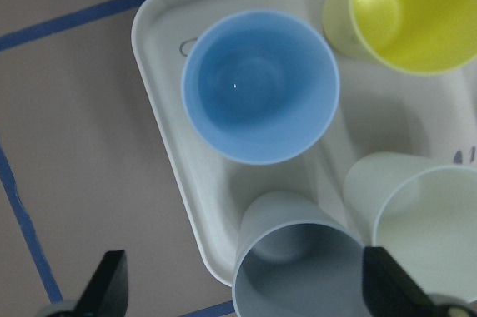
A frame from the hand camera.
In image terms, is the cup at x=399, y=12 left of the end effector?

no

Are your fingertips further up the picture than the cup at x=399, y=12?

no

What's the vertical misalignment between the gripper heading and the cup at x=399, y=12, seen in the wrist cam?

up 4.5 inches

